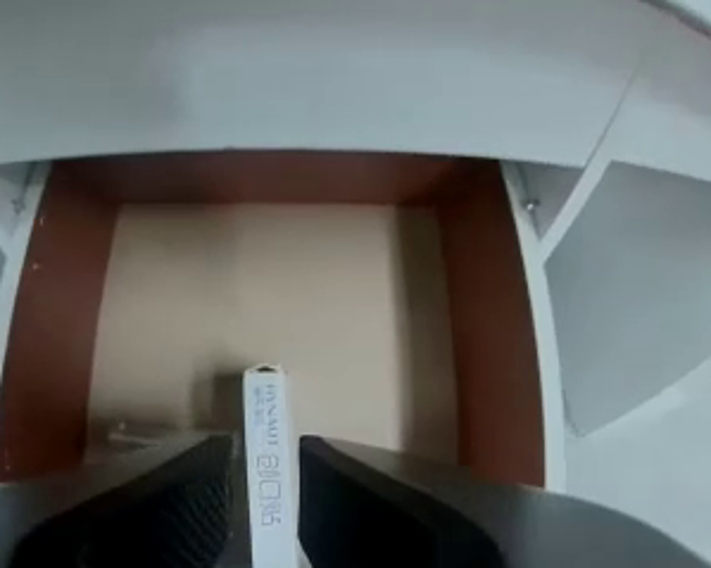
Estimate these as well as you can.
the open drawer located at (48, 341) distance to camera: 0.164 m
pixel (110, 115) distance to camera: 0.102 m
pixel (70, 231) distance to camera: 0.181 m
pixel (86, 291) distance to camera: 0.205 m
